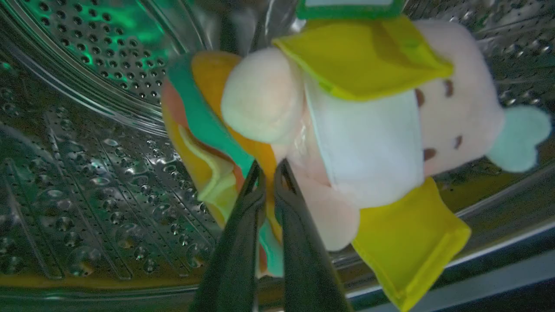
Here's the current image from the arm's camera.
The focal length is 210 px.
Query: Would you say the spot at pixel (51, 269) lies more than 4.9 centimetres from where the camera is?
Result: Yep
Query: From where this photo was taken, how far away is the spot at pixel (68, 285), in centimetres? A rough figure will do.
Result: 12 centimetres
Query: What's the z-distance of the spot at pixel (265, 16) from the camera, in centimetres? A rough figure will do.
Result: 27 centimetres
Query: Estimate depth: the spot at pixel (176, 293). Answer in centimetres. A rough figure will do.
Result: 15 centimetres
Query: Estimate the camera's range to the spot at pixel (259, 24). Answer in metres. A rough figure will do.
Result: 0.28 metres
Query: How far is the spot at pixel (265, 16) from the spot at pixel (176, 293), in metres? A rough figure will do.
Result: 0.31 metres
